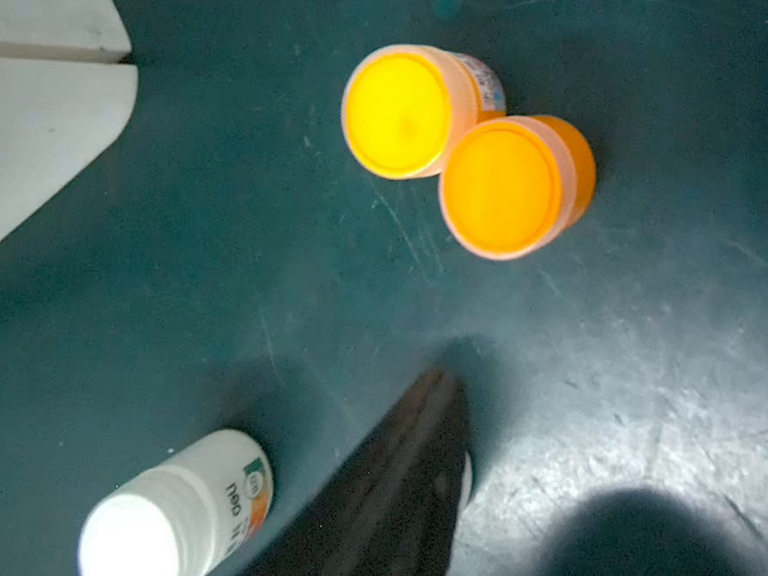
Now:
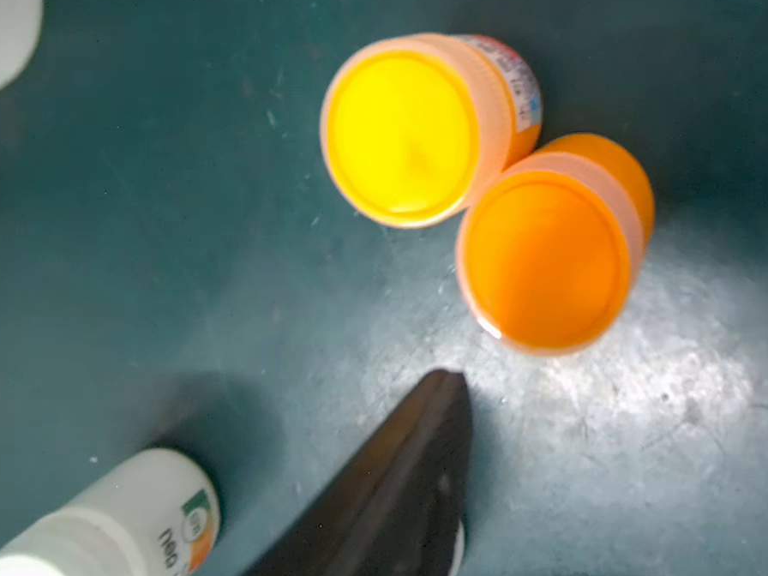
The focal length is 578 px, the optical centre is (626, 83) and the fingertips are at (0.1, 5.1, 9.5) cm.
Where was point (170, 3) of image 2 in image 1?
[230, 66]
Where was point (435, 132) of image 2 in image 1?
[419, 106]
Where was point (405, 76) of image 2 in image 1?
[397, 69]
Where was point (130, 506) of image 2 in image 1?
[205, 465]
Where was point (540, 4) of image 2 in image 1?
[499, 26]
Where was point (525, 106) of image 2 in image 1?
[488, 94]
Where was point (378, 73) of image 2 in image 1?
[379, 70]
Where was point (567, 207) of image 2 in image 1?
[514, 145]
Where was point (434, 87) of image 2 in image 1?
[417, 74]
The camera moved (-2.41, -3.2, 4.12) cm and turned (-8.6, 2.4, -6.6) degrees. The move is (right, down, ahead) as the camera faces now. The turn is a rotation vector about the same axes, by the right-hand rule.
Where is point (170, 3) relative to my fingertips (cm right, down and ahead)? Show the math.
Match in image 1: (230, 66)
Lens distortion: small
Without the rotation = (230, 66) rotated by (8.6, -2.4, 6.6) degrees = (194, -73)
Parallax in y = -73 − 3 = -76 px
Pixels from centre = -73 − 83 = -156 px
Depth = (focal length × move down − pixels from centre × move ahead) ÷ parallax = (578 × (-3.2) − (-156) × 4.12) ÷ (-76) = (-1849.6 − (-642.72)) ÷ (-76) = -1206.88 ÷ (-76) = 15.9 cm
Right of the camera = (x − centre x) × depth ÷ focal length = (170 − 626) × 15.9 ÷ 578 = -12.5 cm
Down from the camera = (y − centre y) × depth ÷ focal length = (3 − 83) × 15.9 ÷ 578 = -2.2 cm
Offset = (right, down, depth) − fingertips = (-12.5, -2.2, 15.9) − (0.1, 5.1, 9.5) = (-12.6, -7.3, 6.4) cm
Between the fingers? no
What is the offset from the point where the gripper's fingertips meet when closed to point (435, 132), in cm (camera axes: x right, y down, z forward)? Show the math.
Match in image 1: (419, 106)
Lens distortion: small
Without the rotation = (419, 106) rotated by (8.6, -2.4, 6.6) degrees = (393, -7)
Parallax in y = -7 − 132 = -139 px
Pixels from centre = -7 − 83 = -90 px
Depth = (focal length × move down − pixels from centre × move ahead) ÷ parallax = (578 × (-3.2) − (-90) × 4.12) ÷ (-139) = (-1849.6 − (-370.8)) ÷ (-139) = -1478.8 ÷ (-139) = 10.6 cm
Right of the camera = (x − centre x) × depth ÷ focal length = (435 − 626) × 10.6 ÷ 578 = -3.5 cm
Down from the camera = (y − centre y) × depth ÷ focal length = (132 − 83) × 10.6 ÷ 578 = 0.9 cm
Offset = (right, down, depth) − fingertips = (-3.5, 0.9, 10.6) − (0.1, 5.1, 9.5) = (-3.6, -4.2, 1.1) cm
Between the fingers? no
